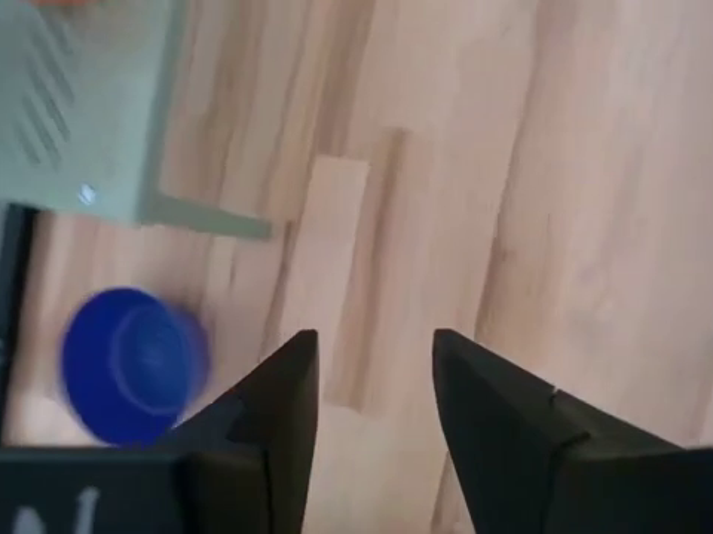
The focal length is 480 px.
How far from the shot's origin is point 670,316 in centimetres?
29.8

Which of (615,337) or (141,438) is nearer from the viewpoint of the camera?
(615,337)

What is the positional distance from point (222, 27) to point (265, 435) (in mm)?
383

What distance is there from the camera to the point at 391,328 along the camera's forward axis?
33.8cm

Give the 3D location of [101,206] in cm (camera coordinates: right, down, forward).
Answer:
(-11.8, -2.8, 21.6)

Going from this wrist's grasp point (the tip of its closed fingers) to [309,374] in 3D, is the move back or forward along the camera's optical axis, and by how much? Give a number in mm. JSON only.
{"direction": "back", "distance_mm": 23}

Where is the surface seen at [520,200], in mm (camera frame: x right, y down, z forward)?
(106, -43, 319)

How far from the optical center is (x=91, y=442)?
399 mm

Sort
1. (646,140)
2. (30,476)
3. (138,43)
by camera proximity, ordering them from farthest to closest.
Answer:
(646,140), (138,43), (30,476)

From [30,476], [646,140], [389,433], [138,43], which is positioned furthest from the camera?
[389,433]

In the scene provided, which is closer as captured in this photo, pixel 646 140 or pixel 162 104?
pixel 162 104

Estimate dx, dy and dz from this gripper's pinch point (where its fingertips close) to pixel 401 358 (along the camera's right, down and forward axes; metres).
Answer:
(0.026, 0.043, 0.227)

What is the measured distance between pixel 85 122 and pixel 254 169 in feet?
0.498

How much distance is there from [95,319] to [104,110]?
202mm

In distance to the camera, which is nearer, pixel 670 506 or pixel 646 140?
pixel 670 506

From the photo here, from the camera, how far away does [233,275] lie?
0.367m

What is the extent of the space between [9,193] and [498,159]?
0.929 ft

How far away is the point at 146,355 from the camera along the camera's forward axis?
0.385m

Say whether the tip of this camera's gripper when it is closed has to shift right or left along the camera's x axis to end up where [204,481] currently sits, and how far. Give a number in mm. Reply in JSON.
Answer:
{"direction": "left", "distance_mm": 18}

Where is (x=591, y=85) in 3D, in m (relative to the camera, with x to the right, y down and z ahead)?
(0.148, -0.114, 0.308)

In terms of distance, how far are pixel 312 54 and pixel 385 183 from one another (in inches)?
4.37

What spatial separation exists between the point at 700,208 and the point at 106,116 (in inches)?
13.06

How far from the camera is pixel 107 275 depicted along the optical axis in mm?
394

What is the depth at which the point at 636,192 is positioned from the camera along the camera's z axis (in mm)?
302

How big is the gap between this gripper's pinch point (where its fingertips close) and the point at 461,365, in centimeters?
2.7

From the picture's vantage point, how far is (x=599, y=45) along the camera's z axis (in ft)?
1.009

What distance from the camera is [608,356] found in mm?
306
